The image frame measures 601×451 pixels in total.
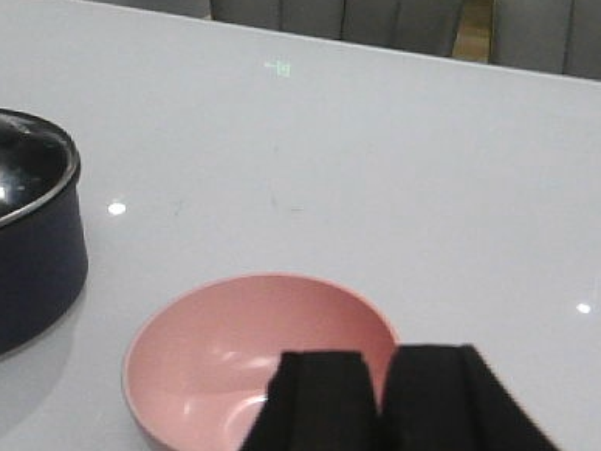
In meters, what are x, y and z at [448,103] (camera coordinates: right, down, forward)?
(0.155, -0.128, 0.787)

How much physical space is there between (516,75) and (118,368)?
23.38 inches

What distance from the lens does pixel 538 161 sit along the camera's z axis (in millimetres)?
679

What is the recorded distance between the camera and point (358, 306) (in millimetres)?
416

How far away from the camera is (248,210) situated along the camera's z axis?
603mm

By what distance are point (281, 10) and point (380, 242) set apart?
3.288ft

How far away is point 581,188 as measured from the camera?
63.8cm

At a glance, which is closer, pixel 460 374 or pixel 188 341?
pixel 460 374

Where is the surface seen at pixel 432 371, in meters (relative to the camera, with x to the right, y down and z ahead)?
(0.018, 0.020, 0.106)

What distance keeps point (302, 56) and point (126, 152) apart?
294mm

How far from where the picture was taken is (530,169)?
2.179 feet

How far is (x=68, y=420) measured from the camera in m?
0.420

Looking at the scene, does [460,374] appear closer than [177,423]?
Yes

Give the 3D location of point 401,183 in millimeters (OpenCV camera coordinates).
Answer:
(86, -35, 640)

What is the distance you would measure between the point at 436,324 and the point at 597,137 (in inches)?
13.62

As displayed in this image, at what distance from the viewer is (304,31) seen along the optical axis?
4.846 feet

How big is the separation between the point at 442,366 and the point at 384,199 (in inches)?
20.39

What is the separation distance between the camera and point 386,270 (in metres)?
0.535

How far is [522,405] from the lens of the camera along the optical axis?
0.427m

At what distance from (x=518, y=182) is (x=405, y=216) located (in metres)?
0.119

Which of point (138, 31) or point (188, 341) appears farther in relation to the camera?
point (138, 31)

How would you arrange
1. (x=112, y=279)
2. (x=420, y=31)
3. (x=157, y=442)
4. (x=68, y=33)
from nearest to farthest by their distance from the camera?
(x=157, y=442) → (x=112, y=279) → (x=68, y=33) → (x=420, y=31)

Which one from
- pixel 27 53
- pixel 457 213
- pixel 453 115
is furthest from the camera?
pixel 27 53
